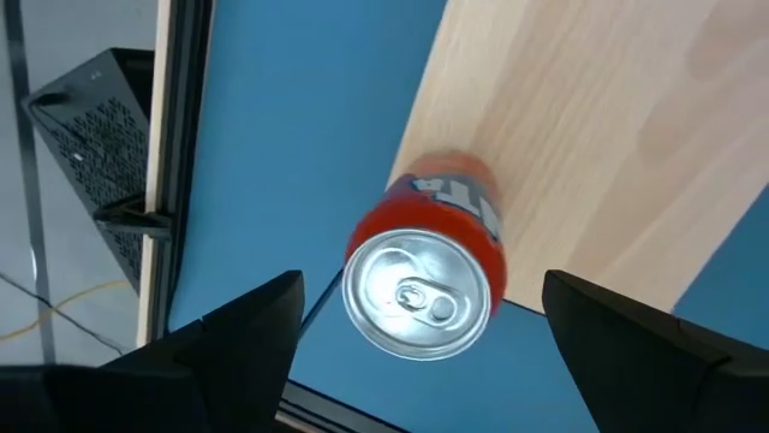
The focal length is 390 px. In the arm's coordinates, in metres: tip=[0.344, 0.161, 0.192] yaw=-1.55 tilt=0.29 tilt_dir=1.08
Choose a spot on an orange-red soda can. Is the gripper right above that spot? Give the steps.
Orange-red soda can: at (423, 283)
Going straight down, the gripper lands at: (439, 254)
Gap right in the image ≈ -0.006 m
Gap up in the image ≈ -0.012 m
Image right, in the arm's axes = (cos(yaw), sin(yaw)) = (cos(-1.55), sin(-1.55)) = (0.021, -1.000)
Image up, in the arm's axes = (-sin(yaw), cos(yaw)) = (1.000, 0.021)
Move = gap right × image right + gap up × image up = -0.006 × (0.021, -1.000) + (-0.012) × (1.000, 0.021) = (-0.012, 0.006) m
Goal = tip + move = (0.344, 0.161) + (-0.012, 0.006) = (0.332, 0.167) m
Length of the move = √((-0.012)² + 0.006²) = 0.013 m
Lined up (within 0.02 m)? 0.013 < 0.02, so yes
